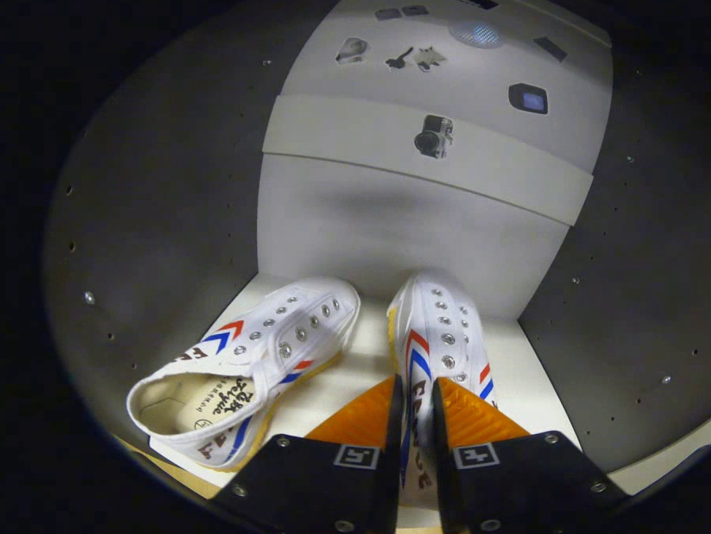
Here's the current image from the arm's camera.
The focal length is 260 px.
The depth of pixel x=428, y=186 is 217 millimetres.
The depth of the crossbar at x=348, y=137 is 206 millimetres.
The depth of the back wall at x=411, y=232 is 240 millimetres.
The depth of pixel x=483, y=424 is 78 millimetres.
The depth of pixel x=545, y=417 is 139 millimetres.
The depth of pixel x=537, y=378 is 183 millimetres.
